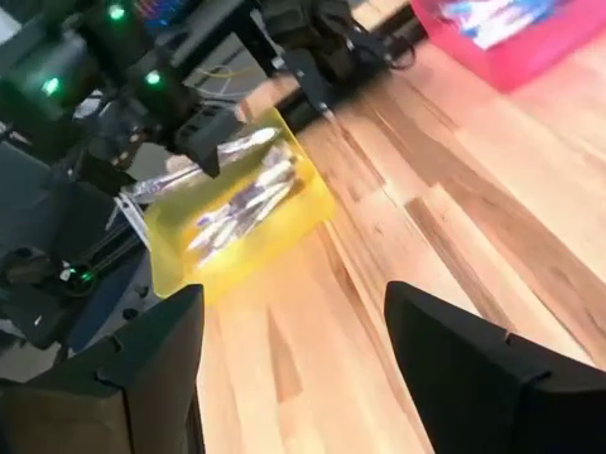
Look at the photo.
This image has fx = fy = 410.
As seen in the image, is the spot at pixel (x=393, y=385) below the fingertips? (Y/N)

Y

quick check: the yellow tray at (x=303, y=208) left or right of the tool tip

right

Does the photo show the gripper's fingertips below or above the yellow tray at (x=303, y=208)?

below

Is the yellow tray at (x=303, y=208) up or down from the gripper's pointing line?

down

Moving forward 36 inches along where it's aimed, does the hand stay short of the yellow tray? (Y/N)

N

